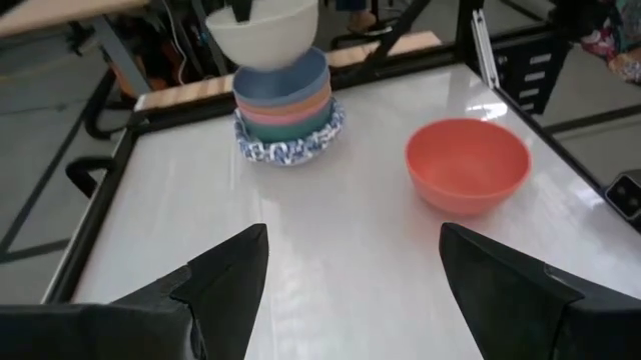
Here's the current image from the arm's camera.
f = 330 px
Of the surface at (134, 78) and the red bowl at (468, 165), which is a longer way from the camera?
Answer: the surface at (134, 78)
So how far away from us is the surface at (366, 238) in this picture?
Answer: around 0.438 m
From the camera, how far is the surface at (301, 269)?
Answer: around 0.418 m
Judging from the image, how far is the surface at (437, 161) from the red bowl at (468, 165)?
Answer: around 0.045 m
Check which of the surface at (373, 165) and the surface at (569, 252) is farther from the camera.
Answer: the surface at (373, 165)
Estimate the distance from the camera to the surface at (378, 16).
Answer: around 2.541 m
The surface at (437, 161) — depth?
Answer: around 0.484 m
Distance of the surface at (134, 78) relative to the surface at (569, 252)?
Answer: around 2.077 m
